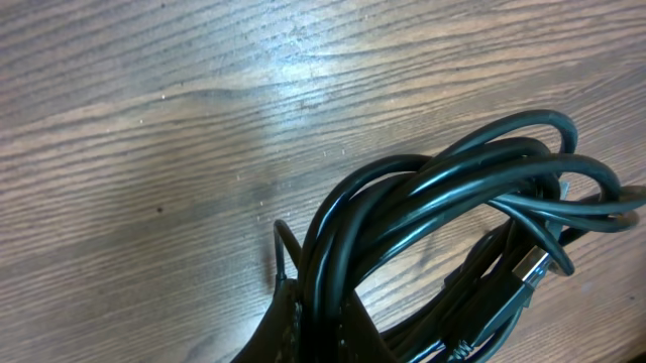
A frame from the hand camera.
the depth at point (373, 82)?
0.220 m.
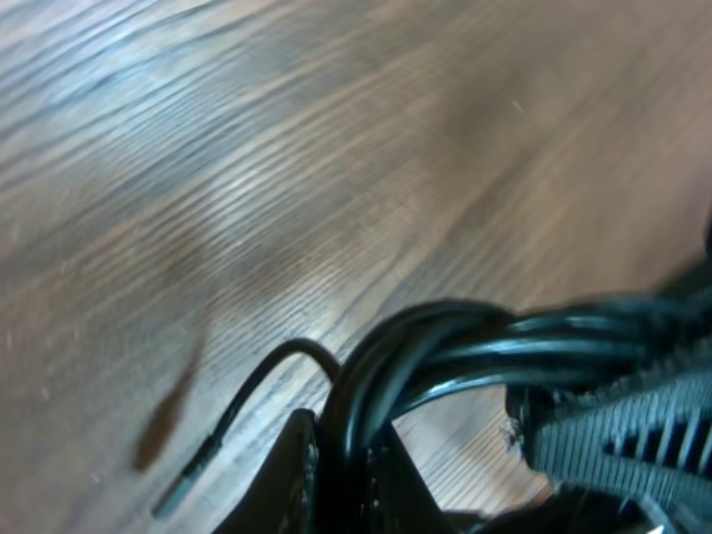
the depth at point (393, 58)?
0.216 m.
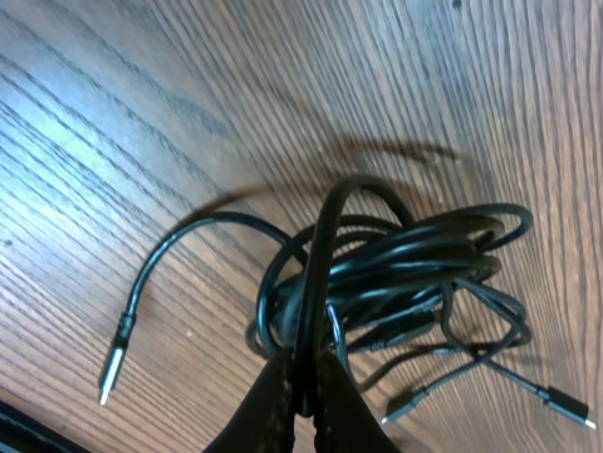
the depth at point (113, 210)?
0.177 m.
